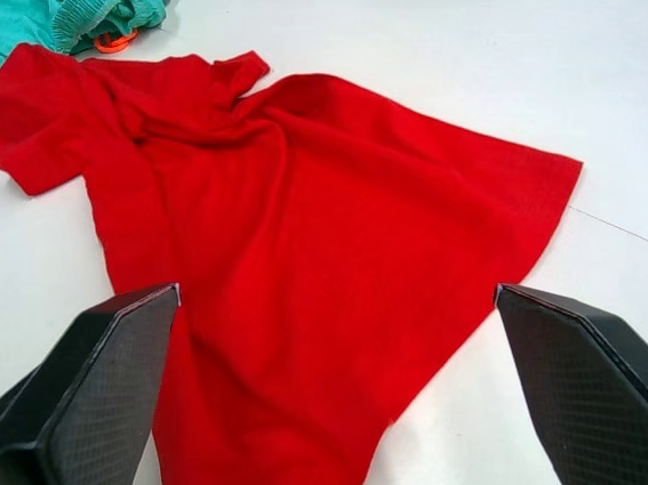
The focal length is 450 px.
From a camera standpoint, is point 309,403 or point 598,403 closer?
point 598,403

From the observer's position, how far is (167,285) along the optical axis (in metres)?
0.095

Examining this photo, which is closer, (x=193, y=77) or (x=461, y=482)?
(x=461, y=482)

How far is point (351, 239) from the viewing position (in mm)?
252

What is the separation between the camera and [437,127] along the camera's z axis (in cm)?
31.1

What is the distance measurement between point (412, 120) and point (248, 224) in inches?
5.52

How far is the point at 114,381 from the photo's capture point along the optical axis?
0.227 feet

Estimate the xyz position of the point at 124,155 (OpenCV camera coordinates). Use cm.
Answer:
(-14.2, -6.2, 31.5)

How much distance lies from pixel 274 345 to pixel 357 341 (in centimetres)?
3.8

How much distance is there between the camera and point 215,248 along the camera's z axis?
0.255m

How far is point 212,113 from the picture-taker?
0.350 meters

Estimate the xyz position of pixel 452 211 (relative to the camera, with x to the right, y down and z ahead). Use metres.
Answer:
(0.073, -0.018, 0.258)

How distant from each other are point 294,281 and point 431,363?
0.080 metres

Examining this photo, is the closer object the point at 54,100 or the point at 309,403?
the point at 309,403

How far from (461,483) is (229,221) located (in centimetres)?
18.2

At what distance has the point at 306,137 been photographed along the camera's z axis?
311 millimetres

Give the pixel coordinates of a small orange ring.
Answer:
(117, 43)

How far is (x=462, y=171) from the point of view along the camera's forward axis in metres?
0.281
